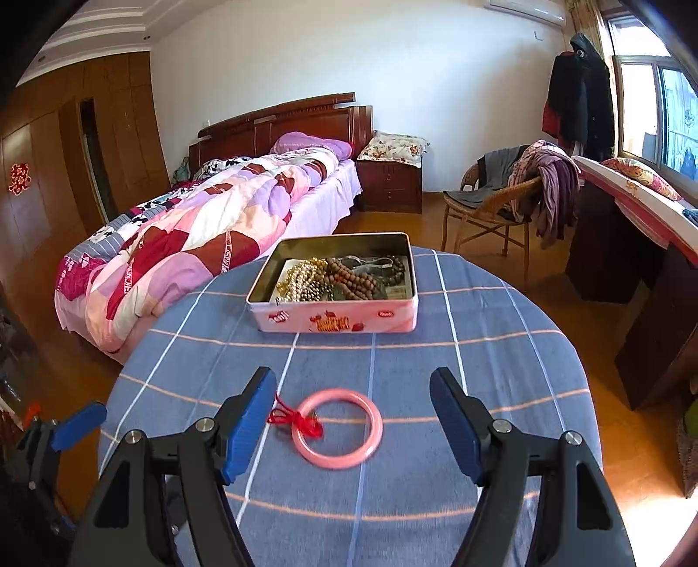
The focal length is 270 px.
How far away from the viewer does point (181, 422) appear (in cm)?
21.9

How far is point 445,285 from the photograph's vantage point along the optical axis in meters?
0.351

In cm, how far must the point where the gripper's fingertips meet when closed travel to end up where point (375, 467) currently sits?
11.3

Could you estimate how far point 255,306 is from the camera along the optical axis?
295 mm

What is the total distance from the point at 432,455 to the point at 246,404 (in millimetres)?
169

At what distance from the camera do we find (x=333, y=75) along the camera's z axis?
1.753 m

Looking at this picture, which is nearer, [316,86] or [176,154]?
[316,86]

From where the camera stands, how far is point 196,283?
600 mm

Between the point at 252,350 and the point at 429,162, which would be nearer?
the point at 252,350

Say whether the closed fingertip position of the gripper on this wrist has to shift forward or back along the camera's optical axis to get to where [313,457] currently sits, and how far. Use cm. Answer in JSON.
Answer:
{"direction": "forward", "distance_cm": 5.9}

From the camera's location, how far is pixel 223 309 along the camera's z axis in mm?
357

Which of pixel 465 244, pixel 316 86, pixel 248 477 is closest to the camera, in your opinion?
pixel 248 477

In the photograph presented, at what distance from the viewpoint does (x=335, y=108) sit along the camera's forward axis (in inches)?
73.54

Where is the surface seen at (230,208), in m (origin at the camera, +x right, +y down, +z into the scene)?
(-0.441, -0.333, 0.865)

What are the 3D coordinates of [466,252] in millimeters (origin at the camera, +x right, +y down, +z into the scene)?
(707, -293, 1538)

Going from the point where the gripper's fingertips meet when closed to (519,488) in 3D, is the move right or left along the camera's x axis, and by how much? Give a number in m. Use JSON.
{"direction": "right", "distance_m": 0.041}

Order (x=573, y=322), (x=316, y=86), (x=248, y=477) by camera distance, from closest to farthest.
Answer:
(x=248, y=477), (x=573, y=322), (x=316, y=86)

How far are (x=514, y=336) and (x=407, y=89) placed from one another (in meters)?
2.353

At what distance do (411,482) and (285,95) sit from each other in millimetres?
2803

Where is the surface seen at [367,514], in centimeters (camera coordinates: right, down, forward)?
(1.1, 15.9, 15.2)

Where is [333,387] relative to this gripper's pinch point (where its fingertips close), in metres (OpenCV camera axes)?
(-0.020, 0.049, 0.123)

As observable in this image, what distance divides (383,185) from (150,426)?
2.124 metres

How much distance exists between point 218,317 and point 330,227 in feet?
4.058

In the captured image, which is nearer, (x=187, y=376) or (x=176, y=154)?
(x=187, y=376)

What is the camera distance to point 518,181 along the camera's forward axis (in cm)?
87.6

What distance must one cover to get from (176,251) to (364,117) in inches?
72.45

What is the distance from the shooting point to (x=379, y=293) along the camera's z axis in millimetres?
328
